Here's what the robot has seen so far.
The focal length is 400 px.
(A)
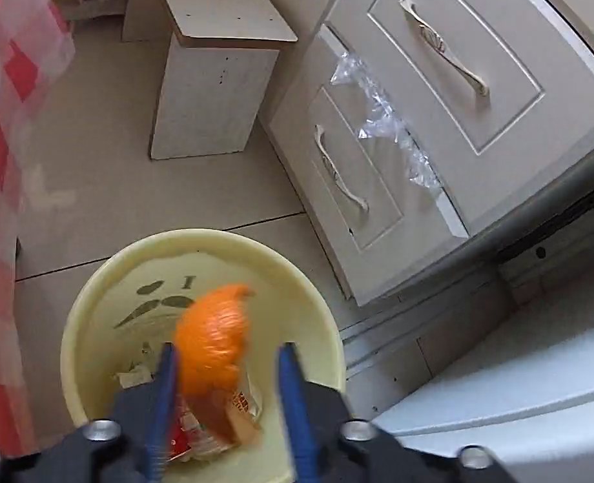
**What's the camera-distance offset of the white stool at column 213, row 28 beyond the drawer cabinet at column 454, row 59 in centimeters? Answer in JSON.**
{"value_cm": 12.2}

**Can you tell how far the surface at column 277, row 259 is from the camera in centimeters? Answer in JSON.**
{"value_cm": 32.7}

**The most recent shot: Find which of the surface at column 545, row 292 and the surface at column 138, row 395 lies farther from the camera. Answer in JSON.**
{"value": "surface at column 545, row 292"}

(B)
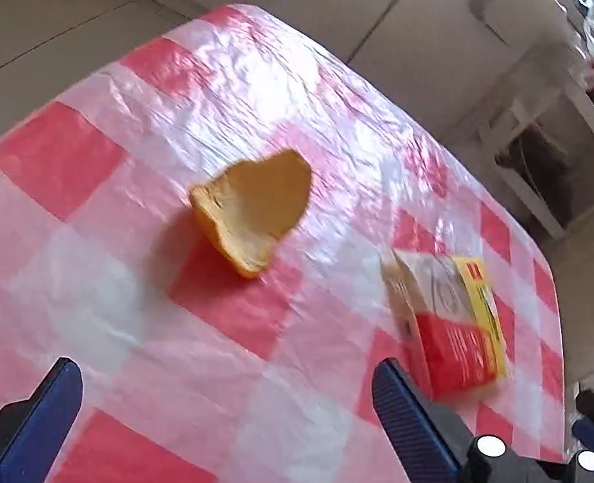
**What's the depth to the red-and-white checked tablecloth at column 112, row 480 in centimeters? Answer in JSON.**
{"value_cm": 11.3}

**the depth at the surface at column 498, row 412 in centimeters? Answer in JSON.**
{"value_cm": 25.7}

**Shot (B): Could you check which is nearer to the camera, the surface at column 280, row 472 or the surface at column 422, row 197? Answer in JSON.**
{"value": "surface at column 280, row 472"}

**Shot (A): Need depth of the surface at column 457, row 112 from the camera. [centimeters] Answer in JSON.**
{"value_cm": 35.9}

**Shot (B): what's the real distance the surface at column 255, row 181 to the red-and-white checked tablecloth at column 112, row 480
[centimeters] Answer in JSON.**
{"value_cm": 15.7}

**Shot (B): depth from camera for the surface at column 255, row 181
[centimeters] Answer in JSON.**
{"value_cm": 20.7}

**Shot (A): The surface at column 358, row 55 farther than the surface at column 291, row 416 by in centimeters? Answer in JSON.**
{"value_cm": 35.2}

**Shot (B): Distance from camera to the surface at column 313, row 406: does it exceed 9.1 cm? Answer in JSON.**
{"value": true}

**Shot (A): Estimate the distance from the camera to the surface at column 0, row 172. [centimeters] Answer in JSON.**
{"value_cm": 27.0}

